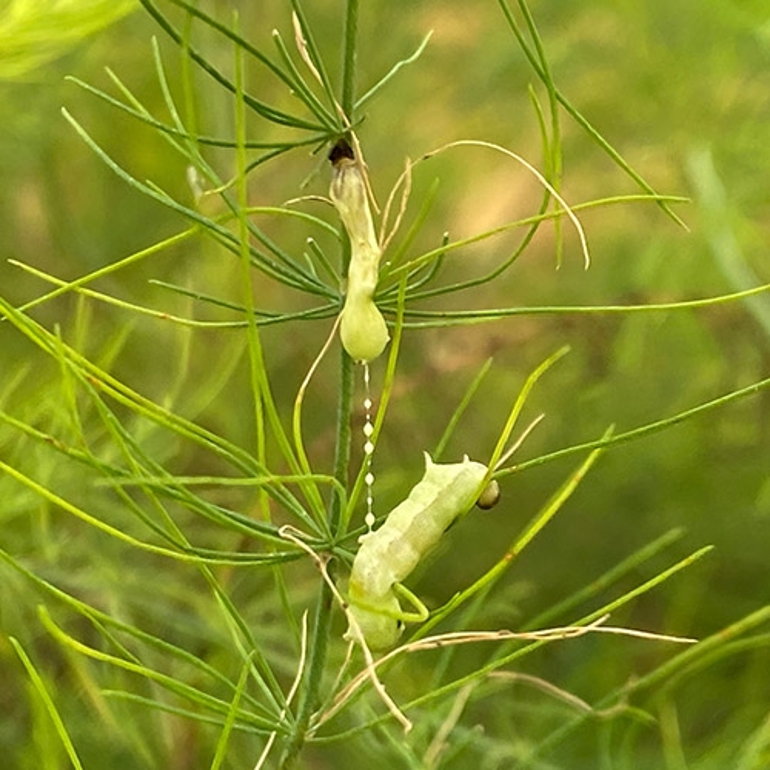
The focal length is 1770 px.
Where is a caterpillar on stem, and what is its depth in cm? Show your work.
Pixel: (410, 547)
Edge pixels: (348, 639), (468, 458)
Apparent size = √((468 − 348)² + (639 − 458)²) = 217 px
Actual size ≈ 2.1 cm
Distance = focal length × actual size ÷ apparent size = 1770 × 2.1 ÷ 217 = 17.1 cm
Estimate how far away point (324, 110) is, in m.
0.167
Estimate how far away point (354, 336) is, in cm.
16.6
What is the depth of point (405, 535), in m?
0.170
